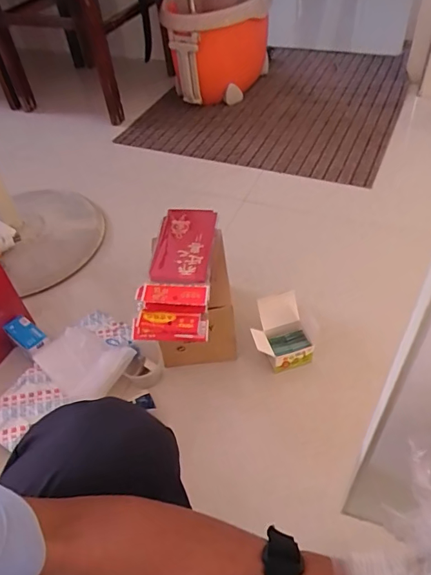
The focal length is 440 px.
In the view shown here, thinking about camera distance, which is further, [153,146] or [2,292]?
[153,146]

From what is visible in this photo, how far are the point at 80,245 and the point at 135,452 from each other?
703 millimetres

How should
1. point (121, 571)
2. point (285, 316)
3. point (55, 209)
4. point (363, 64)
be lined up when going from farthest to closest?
point (363, 64) > point (55, 209) > point (285, 316) > point (121, 571)

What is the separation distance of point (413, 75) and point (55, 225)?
3.901 feet

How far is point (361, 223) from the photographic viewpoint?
109.0 cm

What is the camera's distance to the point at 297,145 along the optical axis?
125.3 centimetres

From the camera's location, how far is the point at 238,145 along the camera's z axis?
50.69 inches

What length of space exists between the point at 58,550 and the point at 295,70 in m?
1.62

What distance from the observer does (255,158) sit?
4.020ft

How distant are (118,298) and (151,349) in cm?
66.4

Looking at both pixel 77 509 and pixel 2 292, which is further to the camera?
pixel 2 292

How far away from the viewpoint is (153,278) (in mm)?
703

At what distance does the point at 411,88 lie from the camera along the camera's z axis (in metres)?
1.45

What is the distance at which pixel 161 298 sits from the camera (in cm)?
67.5

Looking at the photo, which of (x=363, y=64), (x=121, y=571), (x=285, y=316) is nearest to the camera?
(x=121, y=571)

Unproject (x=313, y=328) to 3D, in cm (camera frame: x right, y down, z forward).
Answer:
(17.6, 7.3, 79.2)

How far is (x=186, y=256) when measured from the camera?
27.64 inches

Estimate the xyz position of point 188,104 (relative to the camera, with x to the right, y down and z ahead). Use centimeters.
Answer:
(-8.7, -59.1, 143.5)

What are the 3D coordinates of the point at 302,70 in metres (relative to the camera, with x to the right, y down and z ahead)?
(0.305, -0.754, 1.548)

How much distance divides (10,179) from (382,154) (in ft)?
3.37

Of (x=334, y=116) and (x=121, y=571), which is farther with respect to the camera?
(x=334, y=116)

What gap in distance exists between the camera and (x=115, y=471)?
38.8cm

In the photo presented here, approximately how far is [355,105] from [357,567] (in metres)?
1.36
